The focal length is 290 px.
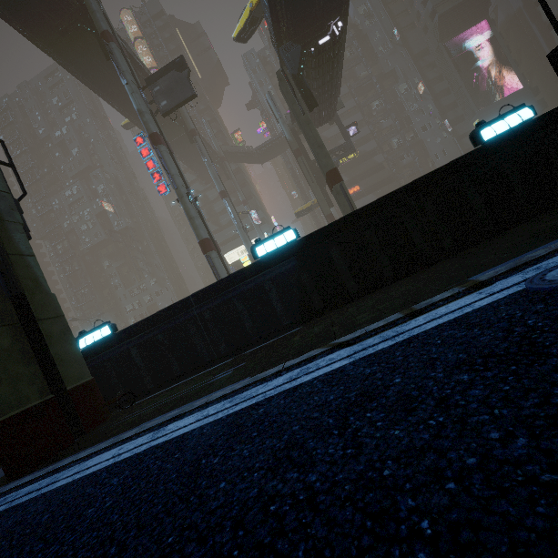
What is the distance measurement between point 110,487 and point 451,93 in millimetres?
76633

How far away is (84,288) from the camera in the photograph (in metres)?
68.2

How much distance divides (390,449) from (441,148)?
68667 mm

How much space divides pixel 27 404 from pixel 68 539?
5050 mm

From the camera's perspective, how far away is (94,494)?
2781mm

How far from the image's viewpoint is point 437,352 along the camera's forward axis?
2340 millimetres

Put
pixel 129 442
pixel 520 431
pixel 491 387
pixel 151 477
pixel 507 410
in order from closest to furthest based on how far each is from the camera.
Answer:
pixel 520 431, pixel 507 410, pixel 491 387, pixel 151 477, pixel 129 442

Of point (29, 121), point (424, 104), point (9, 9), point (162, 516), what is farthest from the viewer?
point (29, 121)

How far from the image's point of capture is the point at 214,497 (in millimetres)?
1807

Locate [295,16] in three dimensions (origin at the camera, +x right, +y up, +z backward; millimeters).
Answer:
(1056, 17426, -19545)

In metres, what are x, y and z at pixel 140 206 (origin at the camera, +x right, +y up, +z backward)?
(-35.86, 18.77, -74.75)

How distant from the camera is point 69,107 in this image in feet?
234

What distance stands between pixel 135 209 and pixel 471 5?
77.1 m

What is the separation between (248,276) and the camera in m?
7.59

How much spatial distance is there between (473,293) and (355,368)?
6.00ft

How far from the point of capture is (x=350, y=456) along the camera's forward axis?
159cm

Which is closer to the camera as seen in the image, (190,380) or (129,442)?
(129,442)

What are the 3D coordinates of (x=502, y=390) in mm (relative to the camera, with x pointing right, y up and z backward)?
(1170, -590, -1549)

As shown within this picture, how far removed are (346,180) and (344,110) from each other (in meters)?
13.4

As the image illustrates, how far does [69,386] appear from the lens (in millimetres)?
6727

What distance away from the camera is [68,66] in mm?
27718

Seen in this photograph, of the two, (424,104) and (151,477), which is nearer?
(151,477)

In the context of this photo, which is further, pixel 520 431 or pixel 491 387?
pixel 491 387
